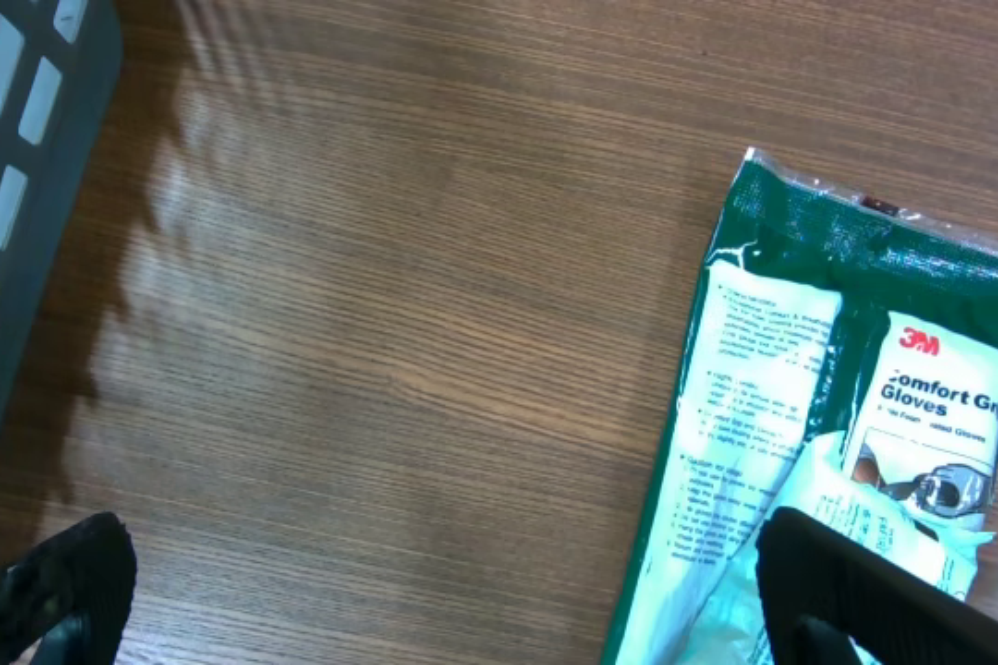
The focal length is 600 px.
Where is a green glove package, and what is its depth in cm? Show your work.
Pixel: (858, 342)
Opposite edges: (671, 405), (991, 486)
Size in pixels = √((991 - 671)² + (486 - 405)²) = 330 px
True size ≈ 12.9 cm
Distance = focal length × true size / size in pixels = 600 × 12.9 / 330 = 23.5 cm
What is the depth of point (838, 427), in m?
0.229
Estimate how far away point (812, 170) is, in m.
0.251
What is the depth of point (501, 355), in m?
0.241
